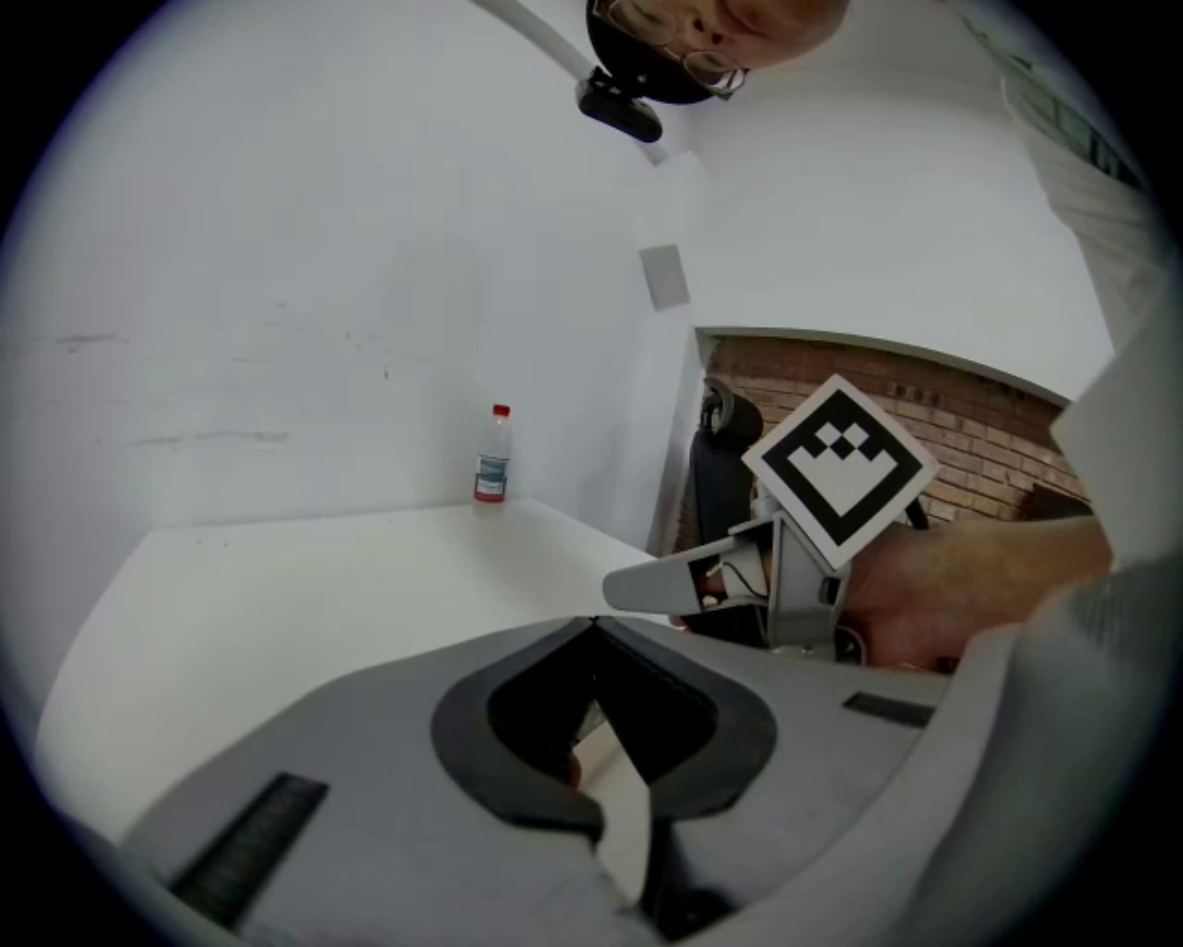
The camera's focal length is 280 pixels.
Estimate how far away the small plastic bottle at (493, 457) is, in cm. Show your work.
Actual size ≈ 19.4 cm
Edges: (488, 501), (500, 406)
Apparent size = √((500 - 488)² + (501 - 406)²) = 96 px
Depth = focal length · actual size / apparent size = 280 · 19.4 / 96 = 56.6 cm
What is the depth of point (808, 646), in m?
0.10
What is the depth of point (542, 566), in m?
0.44
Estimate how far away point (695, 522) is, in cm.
60.7
